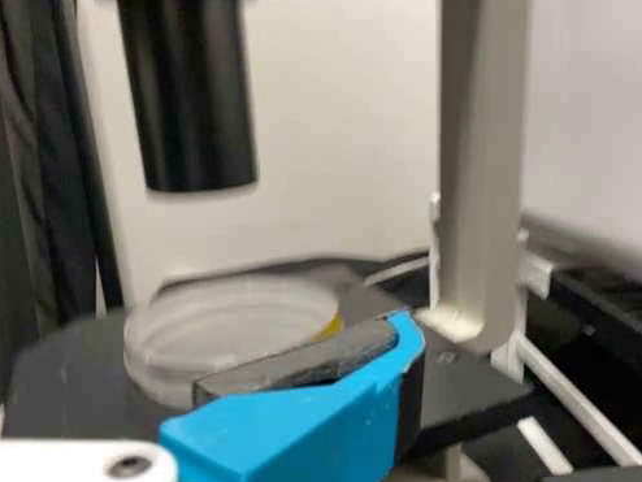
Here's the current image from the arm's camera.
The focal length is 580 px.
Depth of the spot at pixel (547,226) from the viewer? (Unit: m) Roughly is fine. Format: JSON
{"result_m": 0.40}

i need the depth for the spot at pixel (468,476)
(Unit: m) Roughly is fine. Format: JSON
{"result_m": 0.24}

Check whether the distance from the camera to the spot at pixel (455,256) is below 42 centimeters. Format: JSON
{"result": true}

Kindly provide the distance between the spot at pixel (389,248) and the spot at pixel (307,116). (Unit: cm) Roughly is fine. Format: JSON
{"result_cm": 24}

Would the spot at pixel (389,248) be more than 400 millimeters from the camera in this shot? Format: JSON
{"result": true}

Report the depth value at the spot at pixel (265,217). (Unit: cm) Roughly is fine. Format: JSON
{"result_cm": 87}

